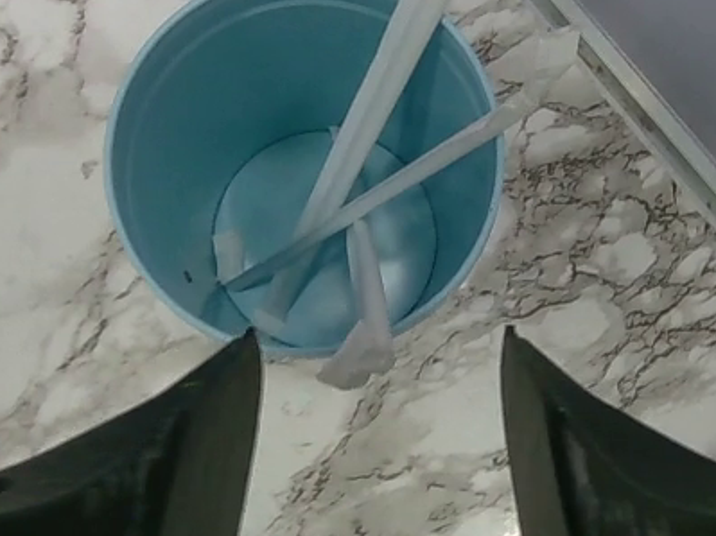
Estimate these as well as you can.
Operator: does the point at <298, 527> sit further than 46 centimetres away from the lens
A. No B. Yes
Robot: A.
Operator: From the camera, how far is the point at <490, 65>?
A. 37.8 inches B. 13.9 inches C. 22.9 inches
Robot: B.
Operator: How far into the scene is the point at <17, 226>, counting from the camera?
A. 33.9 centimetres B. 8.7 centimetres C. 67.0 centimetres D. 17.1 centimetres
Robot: A.
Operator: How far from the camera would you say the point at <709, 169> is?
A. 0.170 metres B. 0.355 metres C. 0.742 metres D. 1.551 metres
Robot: B.
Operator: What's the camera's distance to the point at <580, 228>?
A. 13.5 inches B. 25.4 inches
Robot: A.
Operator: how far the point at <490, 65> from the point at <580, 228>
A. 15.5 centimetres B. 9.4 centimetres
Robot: B.
